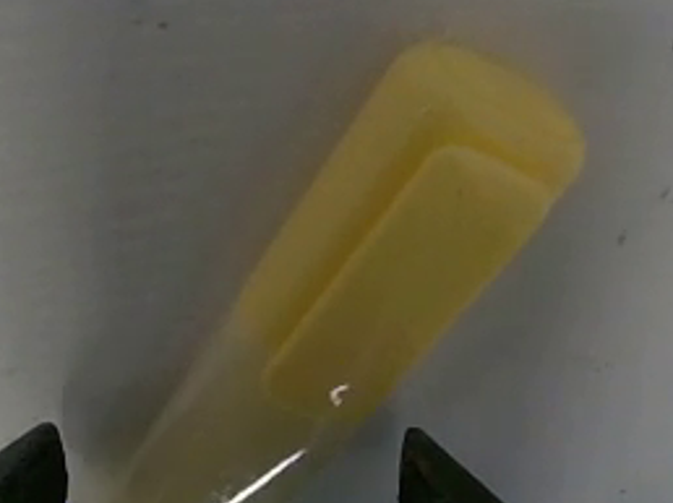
**Question:** Give the 3D distance separating the surface at x=572, y=480 and the surface at x=155, y=53.
**Answer:** 9.5 centimeters

**Question:** Where along the depth axis is the yellow block at pixel x=337, y=324, counting from the camera?
**Answer:** 11.9 centimeters

**Question:** Measure how far the surface at x=296, y=452 and the yellow block at pixel x=337, y=324 are from each other.
**Answer:** 2.3 centimeters

**Question:** How much distance separates the camera from the surface at x=596, y=29?
**Answer:** 11.4 centimeters

**Question:** From where the camera sits, does the surface at x=478, y=168 lie nearer than the surface at x=635, y=368? Reply YES or NO.
**Answer:** YES

